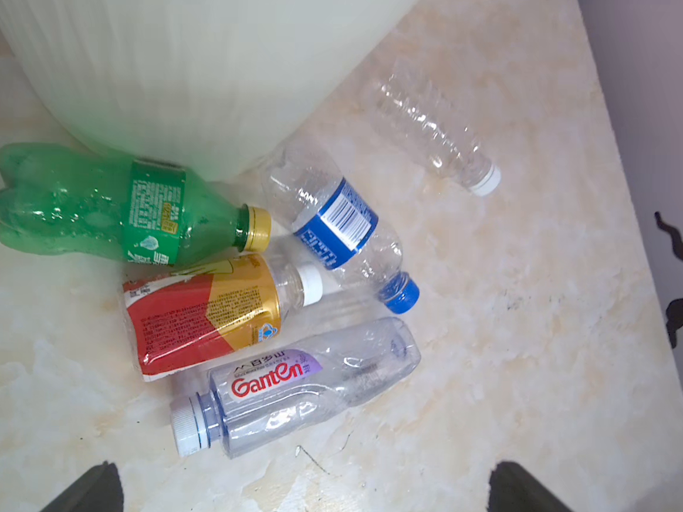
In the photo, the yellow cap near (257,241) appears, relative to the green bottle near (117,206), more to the right.
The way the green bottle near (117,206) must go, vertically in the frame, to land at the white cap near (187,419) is down.
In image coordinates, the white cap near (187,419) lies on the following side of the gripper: left.
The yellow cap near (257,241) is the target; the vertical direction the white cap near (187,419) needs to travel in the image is up.
